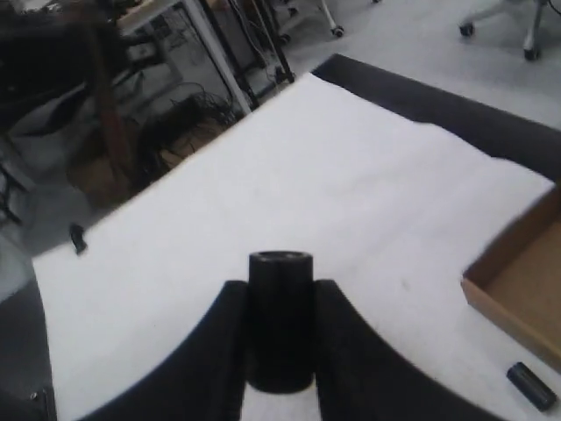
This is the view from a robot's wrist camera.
Depth to the loose sleeve located at (x=531, y=386), please. 336 mm
Distance of the black sleeve located at (x=281, y=321) from the lens? 105 mm
Do you think the spot at (x=178, y=25) or the spot at (x=47, y=181) is closer to the camera? the spot at (x=47, y=181)
Quick one: depth of the spot at (x=173, y=242)? 645 mm
Report the point-to-point distance between the loose sleeve located at (x=531, y=386) and the black sleeve located at (x=281, y=321). 325 mm
How far away from the viewer does the spot at (x=77, y=381) sit? 535 mm
